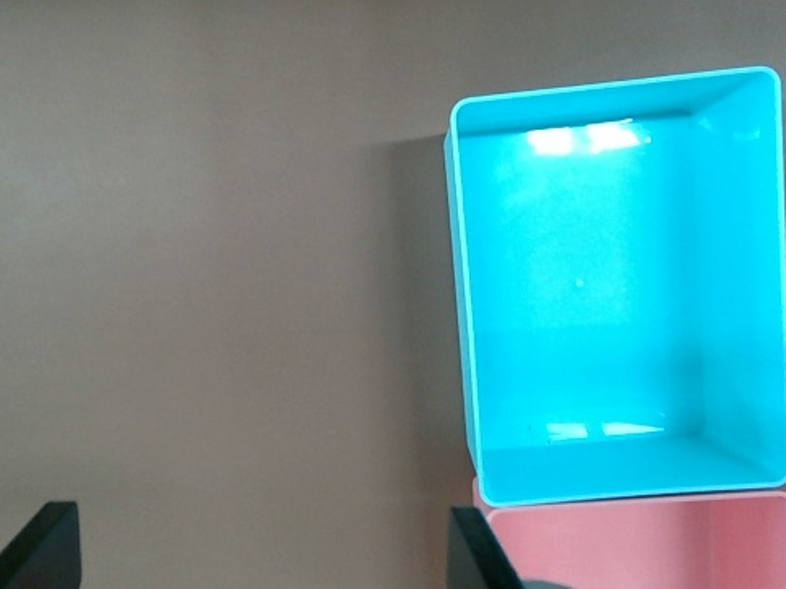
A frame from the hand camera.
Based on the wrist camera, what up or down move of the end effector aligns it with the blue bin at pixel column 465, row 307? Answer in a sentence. In the gripper's frame, the blue bin at pixel column 465, row 307 sits relative to its pointing line, up or down, at 0.4 inches up.
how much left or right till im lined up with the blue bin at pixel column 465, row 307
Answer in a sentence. The left-right offset of the blue bin at pixel column 465, row 307 with respect to the end effector is 5.3 inches to the right.
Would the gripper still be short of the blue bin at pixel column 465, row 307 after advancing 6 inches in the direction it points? Yes.
